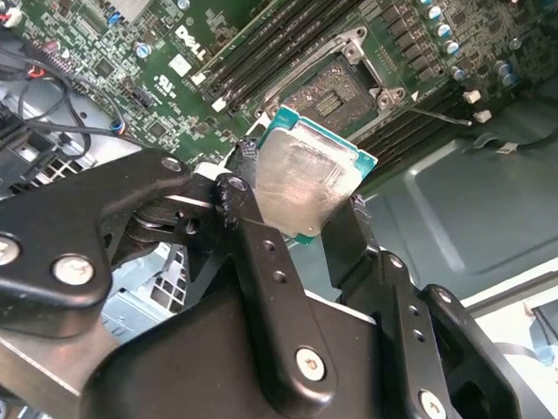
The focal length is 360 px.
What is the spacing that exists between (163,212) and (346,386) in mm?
64

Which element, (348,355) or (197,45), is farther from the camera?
(197,45)

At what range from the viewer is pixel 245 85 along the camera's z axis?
0.274 m

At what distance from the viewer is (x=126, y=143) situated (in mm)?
318

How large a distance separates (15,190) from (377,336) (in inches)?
11.06

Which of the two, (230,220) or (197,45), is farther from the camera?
(197,45)

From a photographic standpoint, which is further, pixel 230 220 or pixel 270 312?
pixel 230 220

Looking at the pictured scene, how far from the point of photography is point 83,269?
0.061 meters

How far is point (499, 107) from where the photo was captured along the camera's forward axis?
0.286m

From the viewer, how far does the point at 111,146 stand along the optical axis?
321 millimetres

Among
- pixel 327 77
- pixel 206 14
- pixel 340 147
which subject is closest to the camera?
pixel 340 147

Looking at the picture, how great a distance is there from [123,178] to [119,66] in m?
0.222

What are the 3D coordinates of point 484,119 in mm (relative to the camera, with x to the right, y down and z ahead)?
(155, -68, 273)

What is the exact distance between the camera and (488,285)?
0.200 meters

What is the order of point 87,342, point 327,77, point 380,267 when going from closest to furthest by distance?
1. point 87,342
2. point 380,267
3. point 327,77

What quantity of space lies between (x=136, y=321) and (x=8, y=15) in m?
0.249

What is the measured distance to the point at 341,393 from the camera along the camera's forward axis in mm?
67

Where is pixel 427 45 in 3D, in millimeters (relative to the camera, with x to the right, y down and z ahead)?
(106, -118, 259)

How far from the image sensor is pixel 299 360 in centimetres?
6.2

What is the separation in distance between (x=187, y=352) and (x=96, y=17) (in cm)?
27.1

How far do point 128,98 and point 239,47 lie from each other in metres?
0.098

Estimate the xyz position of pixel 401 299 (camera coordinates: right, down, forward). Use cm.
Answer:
(3.3, 2.4, 9.8)

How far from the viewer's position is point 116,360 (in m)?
0.055
